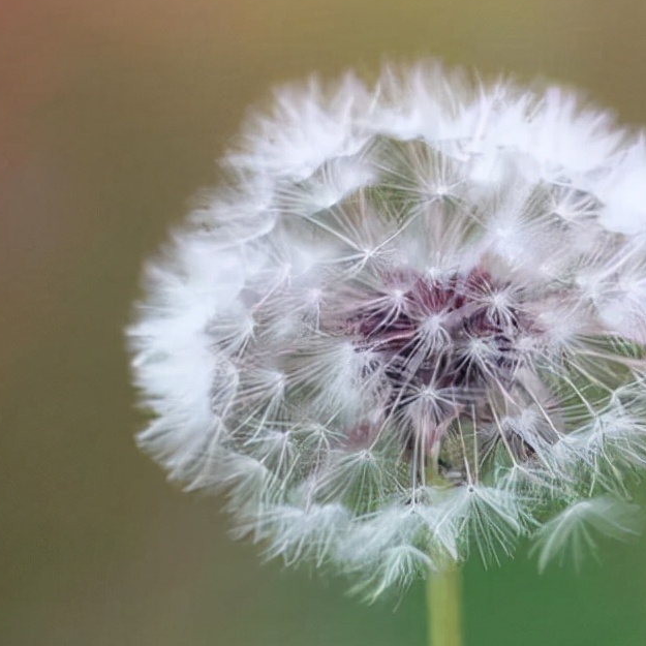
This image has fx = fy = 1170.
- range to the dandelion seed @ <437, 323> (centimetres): 8
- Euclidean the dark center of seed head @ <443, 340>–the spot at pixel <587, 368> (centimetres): 1
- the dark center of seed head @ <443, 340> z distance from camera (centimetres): 8
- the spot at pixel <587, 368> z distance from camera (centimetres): 8
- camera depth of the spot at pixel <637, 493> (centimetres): 9
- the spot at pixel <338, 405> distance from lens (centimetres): 8
